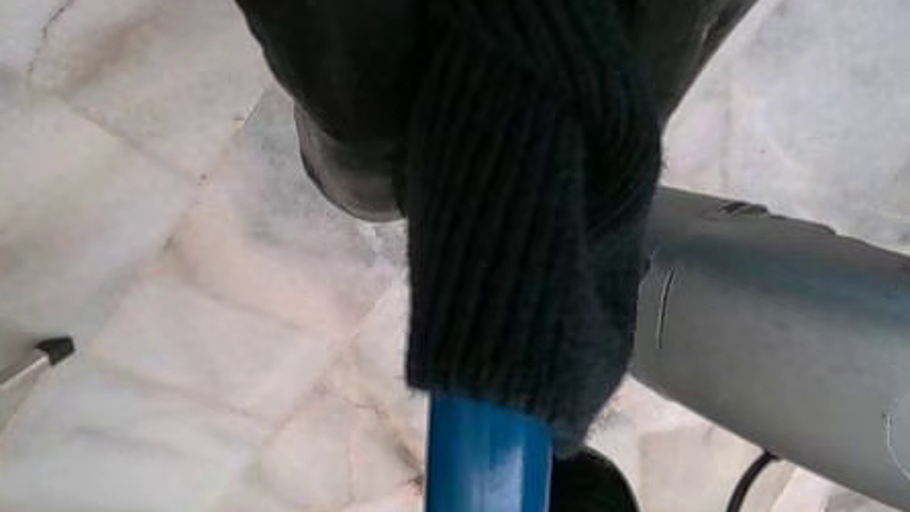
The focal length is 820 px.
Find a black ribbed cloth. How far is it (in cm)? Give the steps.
Position in the image: (535, 127)
Edges: (413, 118), (657, 142)
Size in pixels = √((657 - 413)² + (142 - 118)²) = 245 px
Physical size ≈ 1.8 cm
Distance = focal length × physical size / size in pixels = 820 × 1.8 / 245 = 6.0 cm
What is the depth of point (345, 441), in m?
1.127
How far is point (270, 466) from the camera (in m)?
1.132
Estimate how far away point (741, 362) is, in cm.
28.6
